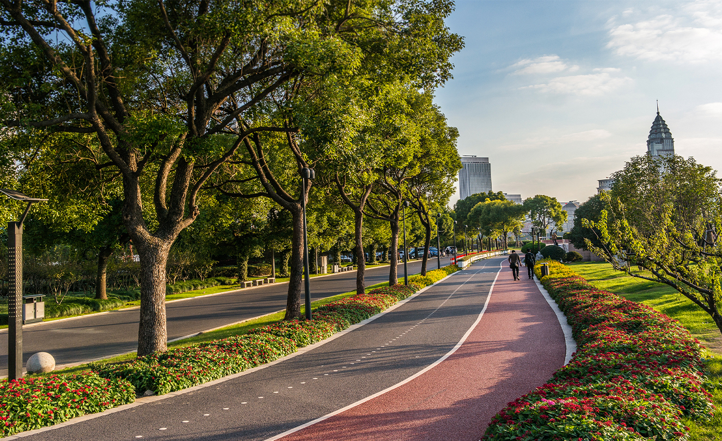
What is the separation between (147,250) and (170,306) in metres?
13.7

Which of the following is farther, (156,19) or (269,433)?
(156,19)

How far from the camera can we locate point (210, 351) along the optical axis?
30.0 feet

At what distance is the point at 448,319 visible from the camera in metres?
14.1

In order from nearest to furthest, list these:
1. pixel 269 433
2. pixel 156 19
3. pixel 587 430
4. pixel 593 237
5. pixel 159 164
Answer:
pixel 587 430 → pixel 269 433 → pixel 156 19 → pixel 159 164 → pixel 593 237

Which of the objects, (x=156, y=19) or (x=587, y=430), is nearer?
(x=587, y=430)

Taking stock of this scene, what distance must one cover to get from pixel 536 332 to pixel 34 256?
86.2 feet

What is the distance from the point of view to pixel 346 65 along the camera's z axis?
968cm

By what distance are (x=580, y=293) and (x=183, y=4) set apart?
15027mm

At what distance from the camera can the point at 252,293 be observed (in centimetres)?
2655

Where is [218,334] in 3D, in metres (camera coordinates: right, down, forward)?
(-4.33, 3.45, 12.98)

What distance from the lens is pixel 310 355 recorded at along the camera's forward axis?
10.1 m

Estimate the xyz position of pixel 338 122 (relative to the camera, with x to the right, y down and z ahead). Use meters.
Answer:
(-0.51, -2.24, 9.70)

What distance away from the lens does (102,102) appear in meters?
9.96

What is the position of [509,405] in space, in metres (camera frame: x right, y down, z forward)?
(1.93, 2.40, 5.52)

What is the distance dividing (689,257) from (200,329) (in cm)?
1368

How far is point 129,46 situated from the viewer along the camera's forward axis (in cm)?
1020

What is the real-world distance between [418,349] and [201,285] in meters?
24.3

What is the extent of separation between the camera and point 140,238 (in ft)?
31.7

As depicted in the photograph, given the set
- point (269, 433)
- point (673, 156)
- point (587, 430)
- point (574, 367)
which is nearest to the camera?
point (587, 430)

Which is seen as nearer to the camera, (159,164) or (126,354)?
(126,354)

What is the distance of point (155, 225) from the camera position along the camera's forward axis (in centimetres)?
2316

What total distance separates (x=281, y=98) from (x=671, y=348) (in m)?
11.6
